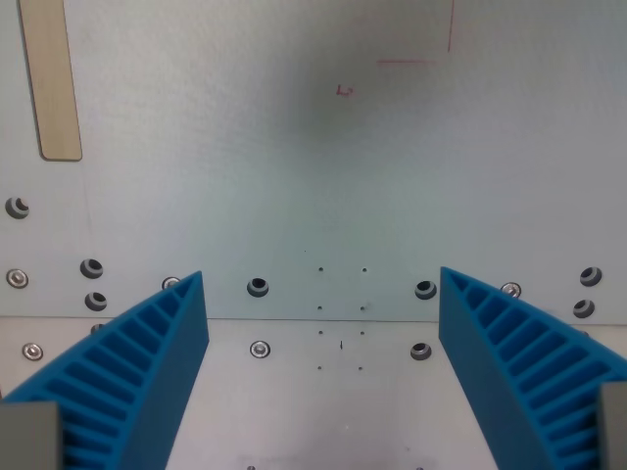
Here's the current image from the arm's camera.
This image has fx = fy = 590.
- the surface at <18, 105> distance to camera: 43.7 cm
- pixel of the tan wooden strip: <49, 78>
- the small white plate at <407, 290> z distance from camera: Not in the image
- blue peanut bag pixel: Not visible
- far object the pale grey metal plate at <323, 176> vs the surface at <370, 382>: The surface at <370, 382>
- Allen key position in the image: Allen key not found
